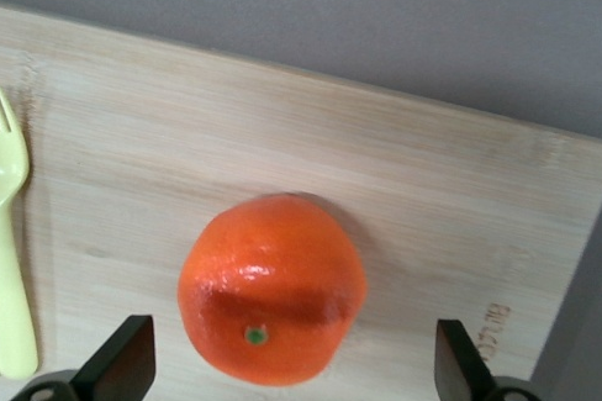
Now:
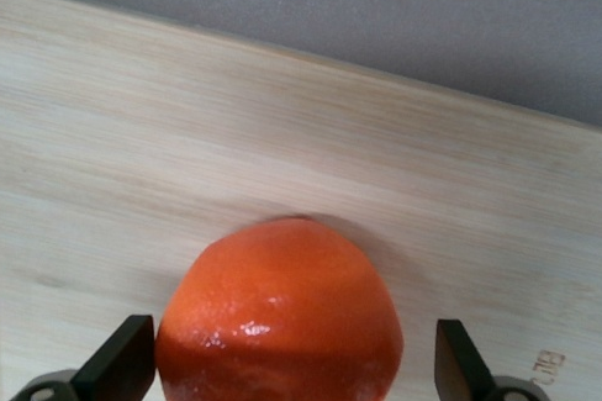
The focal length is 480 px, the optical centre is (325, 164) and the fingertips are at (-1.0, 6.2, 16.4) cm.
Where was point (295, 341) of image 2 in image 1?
[281, 278]
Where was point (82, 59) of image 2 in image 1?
[125, 76]
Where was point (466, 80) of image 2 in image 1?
[423, 87]
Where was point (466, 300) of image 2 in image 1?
[427, 261]
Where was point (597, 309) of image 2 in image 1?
[532, 268]
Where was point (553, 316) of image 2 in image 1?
[497, 274]
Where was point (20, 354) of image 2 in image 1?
[71, 314]
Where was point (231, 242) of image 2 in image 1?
[233, 210]
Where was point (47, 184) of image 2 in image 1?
[96, 174]
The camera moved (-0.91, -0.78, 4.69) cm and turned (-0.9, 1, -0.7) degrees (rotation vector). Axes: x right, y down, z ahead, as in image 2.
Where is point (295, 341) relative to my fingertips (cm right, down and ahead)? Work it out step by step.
Same point in image 1: (281, 278)
Lens distortion: small
Corrected for the turn = (281, 278) rotated by (0.9, -1, 0.7) degrees = (271, 270)
Disparity in y = 270 - 341 = -71 px
Pixels from centre = 270 - 164 = 106 px
Depth = (focal length * move down - pixels from centre * move ahead) / disparity = (480 * (-0.78) - 106 * 4.69) / (-71) = (-374.4 - 497.14) / (-71) = -871.54 / (-71) = 12.3 cm
Right of the camera = (x - centre x) * depth / focal length = (295 - 325) * 12.3 / 480 = -0.8 cm
Down from the camera = (y - centre y) * depth / focal length = (341 - 164) * 12.3 / 480 = 4.5 cm
From the fingertips = (right, down, depth) - fingertips = (-0.8, 4.5, 12.3) - (-1.0, 6.2, 16.4) = (0.2, -1.7, -4.1) cm
Is that point where the fingertips would close? no
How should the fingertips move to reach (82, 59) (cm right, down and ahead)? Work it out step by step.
Same point in image 1: (125, 76)
Lens distortion: small
Corrected for the turn = (125, 76) rotated by (0.9, -1, 0.7) degrees = (116, 65)
Disparity in x = 116 - 82 = 34 px
Pixels from centre = 116 - 325 = -209 px
Depth = (focal length * move right - pixels from centre * move ahead) / disparity = (480 * (-0.91) - (-209) * 4.69) / 34 = (-436.8 - (-980.21)) / 34 = 543.41 / 34 = 16.0 cm
Right of the camera = (x - centre x) * depth / focal length = (82 - 325) * 16.0 / 480 = -8.1 cm
Down from the camera = (y - centre y) * depth / focal length = (59 - 164) * 16.0 / 480 = -3.5 cm
From the fingertips = (right, down, depth) - fingertips = (-8.1, -3.5, 16.0) - (-1.0, 6.2, 16.4) = (-7.1, -9.7, -0.4) cm
Is that point where the fingertips would close? no
